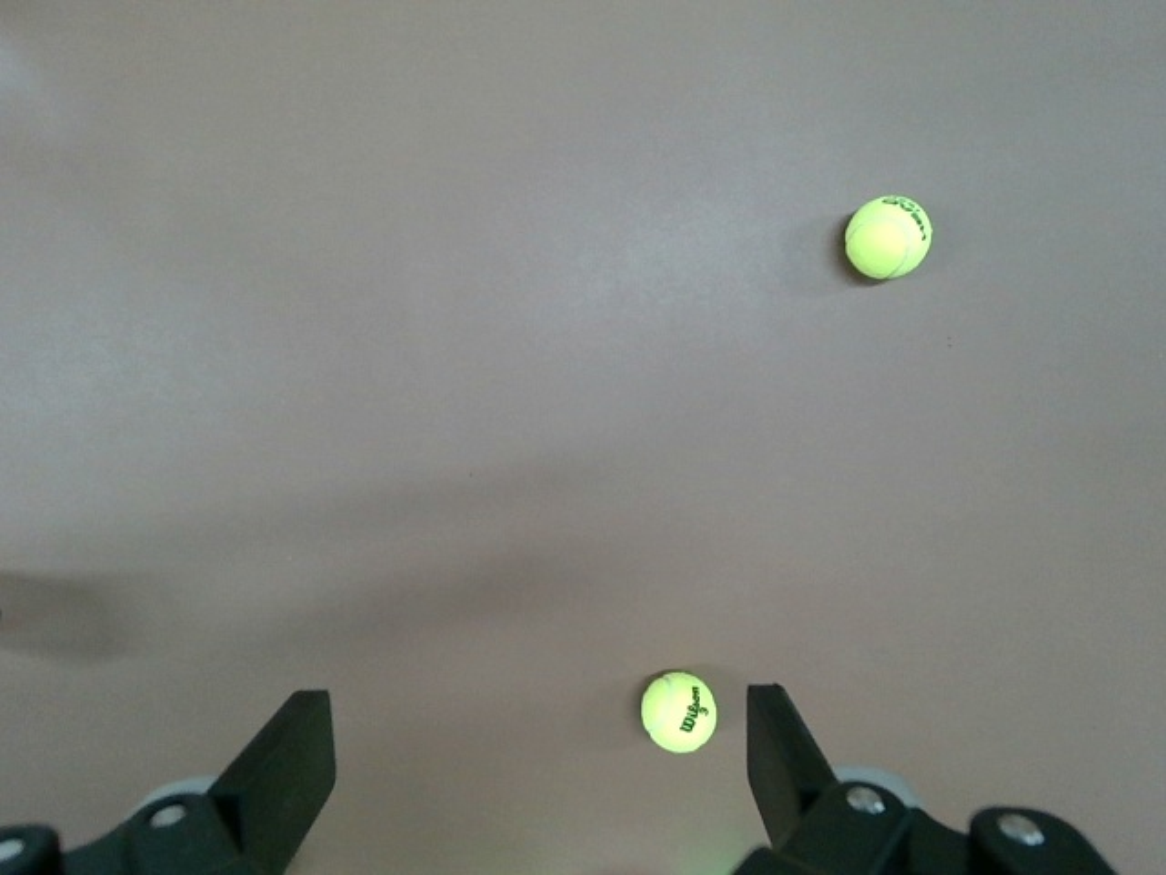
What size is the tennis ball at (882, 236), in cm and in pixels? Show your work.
Actual span ≈ 6.6 cm
Endpoints: (846, 236), (931, 236)
Span in the image = 931 - 846 = 85 px
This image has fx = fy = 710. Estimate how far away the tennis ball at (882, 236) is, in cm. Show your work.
Depth = focal length × actual span / span in the image = 710 × 6.6 / 85 = 55.1 cm
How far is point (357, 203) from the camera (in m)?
0.614
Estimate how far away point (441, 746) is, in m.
0.687
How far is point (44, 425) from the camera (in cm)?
64.0
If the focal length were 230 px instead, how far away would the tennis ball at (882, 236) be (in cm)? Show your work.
Depth = focal length × actual span / span in the image = 230 × 6.6 / 85 = 17.9 cm
